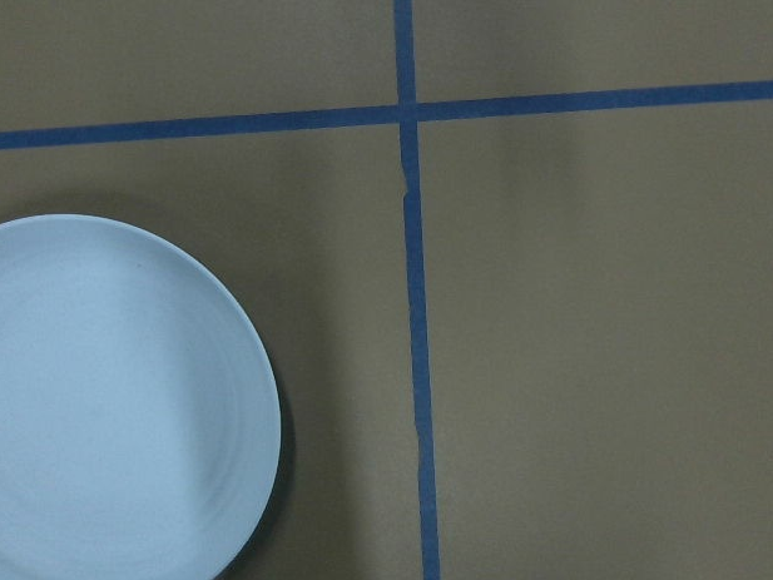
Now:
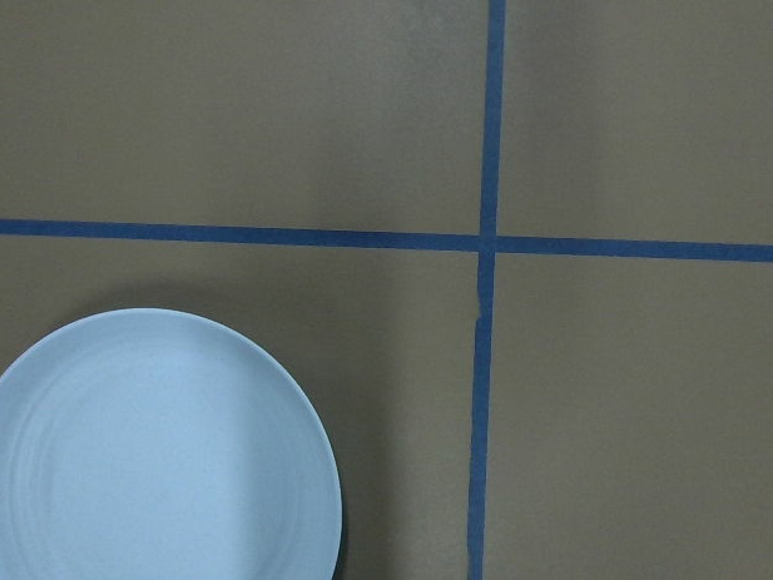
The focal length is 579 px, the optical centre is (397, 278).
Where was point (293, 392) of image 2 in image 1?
[215, 288]
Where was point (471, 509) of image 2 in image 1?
[416, 392]
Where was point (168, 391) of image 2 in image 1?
[88, 304]
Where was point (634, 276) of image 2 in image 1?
[565, 132]
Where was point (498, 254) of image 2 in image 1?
[420, 124]
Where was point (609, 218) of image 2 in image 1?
[535, 72]
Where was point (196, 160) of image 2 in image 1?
[84, 53]
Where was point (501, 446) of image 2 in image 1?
[441, 325]
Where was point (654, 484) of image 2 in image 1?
[600, 347]
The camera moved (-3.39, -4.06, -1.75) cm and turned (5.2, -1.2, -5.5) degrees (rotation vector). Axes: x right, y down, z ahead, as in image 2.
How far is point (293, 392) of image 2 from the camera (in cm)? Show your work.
Match in image 1: (215, 288)
Lens distortion: small
Without the rotation = (215, 288) rotated by (-5.2, 1.2, 5.5) degrees = (225, 324)
Parallax in x = 225 - 293 = -68 px
Pixels from centre = 225 - 397 = -172 px
Depth = (focal length * move right - pixels from centre * move ahead) / parallax = (579 * (-3.39) - (-172) * (-1.75)) / (-68) = (-1962.81 - 301) / (-68) = -2263.81 / (-68) = 33.3 cm
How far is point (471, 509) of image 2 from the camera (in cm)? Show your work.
Match in image 1: (416, 392)
Lens distortion: small
Without the rotation = (416, 392) rotated by (-5.2, 1.2, 5.5) degrees = (415, 450)
Parallax in y = 450 - 509 = -59 px
Pixels from centre = 450 - 278 = 172 px
Depth = (focal length * move down - pixels from centre * move ahead) / parallax = (579 * (-4.06) - 172 * (-1.75)) / (-59) = (-2350.74 - (-301)) / (-59) = -2049.74 / (-59) = 34.7 cm
